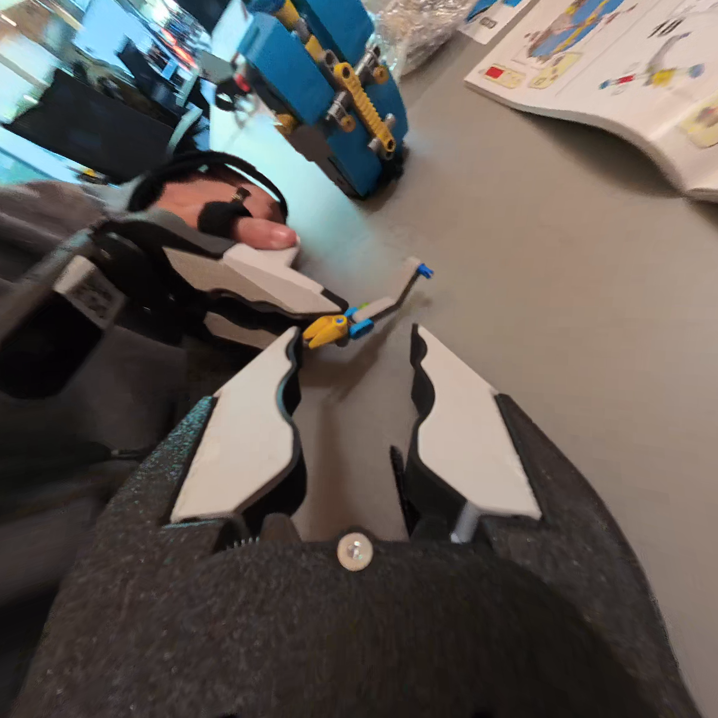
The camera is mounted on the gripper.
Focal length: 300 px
> The grey table @ [544, 310] vs the blue model @ [330, 97]: is the first one farther from the camera? Answer yes or no.
No.
> From the camera's point of view, is point [450, 467] or point [646, 512] farther away?
Looks like point [646, 512].
> Please estimate how far point [414, 339] lies from the grey table @ [544, 310].
The distance is about 6.5 centimeters.
